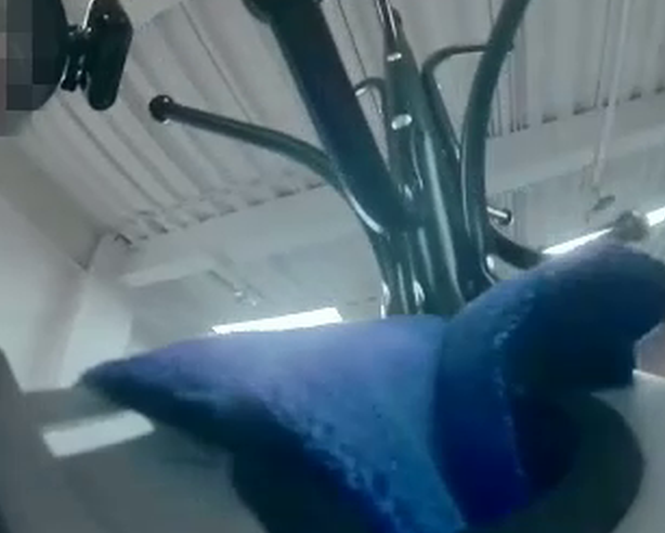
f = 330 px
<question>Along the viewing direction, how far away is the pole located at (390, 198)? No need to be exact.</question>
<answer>Depth: 12 centimeters.</answer>
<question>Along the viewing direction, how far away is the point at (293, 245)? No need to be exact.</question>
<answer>Depth: 245 centimeters.</answer>
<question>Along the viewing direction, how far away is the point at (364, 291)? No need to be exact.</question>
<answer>Depth: 383 centimeters.</answer>
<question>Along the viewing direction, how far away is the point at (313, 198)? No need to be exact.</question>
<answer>Depth: 240 centimeters.</answer>
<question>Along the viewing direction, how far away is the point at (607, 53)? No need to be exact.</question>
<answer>Depth: 124 centimeters.</answer>
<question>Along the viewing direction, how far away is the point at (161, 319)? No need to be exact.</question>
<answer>Depth: 384 centimeters.</answer>
